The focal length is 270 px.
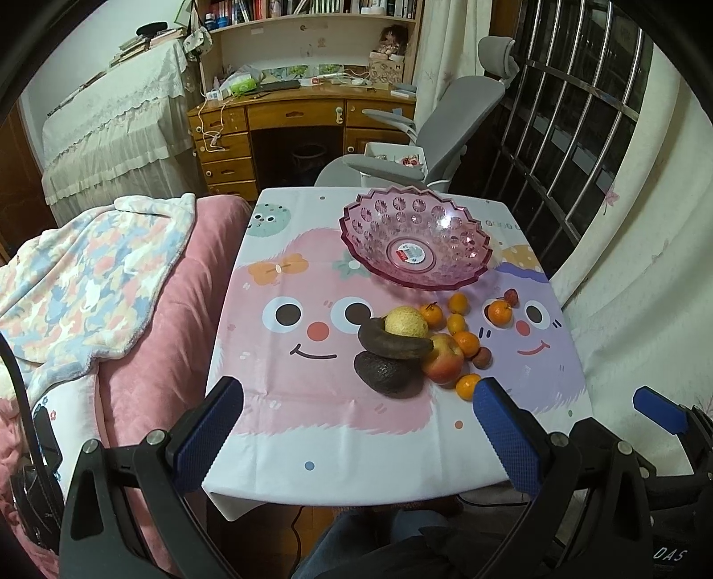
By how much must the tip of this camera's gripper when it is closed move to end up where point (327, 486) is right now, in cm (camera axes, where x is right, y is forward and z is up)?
(-3.5, 16.2, -20.1)

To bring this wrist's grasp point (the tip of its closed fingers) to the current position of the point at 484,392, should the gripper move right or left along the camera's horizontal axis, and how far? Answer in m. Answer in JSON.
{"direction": "right", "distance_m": 0.053}

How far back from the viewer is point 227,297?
44.7cm

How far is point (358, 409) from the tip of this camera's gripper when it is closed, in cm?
25.0

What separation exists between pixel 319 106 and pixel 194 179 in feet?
2.809

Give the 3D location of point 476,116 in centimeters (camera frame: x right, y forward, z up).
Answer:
(32.6, 56.4, 50.1)

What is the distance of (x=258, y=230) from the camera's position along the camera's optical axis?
54.4 cm

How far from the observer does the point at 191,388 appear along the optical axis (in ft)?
1.779

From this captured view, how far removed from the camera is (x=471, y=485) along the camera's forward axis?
0.959 ft

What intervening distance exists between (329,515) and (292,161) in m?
1.934

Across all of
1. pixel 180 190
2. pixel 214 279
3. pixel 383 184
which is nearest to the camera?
pixel 214 279

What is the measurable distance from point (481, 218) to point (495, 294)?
237mm

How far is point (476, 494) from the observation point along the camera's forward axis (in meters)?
0.691

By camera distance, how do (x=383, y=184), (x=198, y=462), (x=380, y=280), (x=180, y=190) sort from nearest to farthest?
(x=198, y=462) < (x=380, y=280) < (x=383, y=184) < (x=180, y=190)

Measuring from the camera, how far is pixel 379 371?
0.337m

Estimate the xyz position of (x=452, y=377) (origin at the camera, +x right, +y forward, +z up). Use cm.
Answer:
(13.2, 34.7, -10.2)

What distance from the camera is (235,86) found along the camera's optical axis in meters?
1.009

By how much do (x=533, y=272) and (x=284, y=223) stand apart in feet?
1.845

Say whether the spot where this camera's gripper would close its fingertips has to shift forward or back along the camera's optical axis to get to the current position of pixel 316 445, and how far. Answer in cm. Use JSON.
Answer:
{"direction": "forward", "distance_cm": 19.3}

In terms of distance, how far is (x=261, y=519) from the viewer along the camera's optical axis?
0.733 meters

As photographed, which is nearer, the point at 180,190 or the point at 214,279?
the point at 214,279

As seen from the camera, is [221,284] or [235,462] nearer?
[235,462]

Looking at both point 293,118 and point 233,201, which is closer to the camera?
point 233,201

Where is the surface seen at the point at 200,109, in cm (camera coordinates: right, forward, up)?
(-79.8, 98.3, 99.2)

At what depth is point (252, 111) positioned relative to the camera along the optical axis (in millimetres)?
1040

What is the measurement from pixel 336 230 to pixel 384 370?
1.067 ft

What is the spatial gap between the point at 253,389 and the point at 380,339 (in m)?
0.194
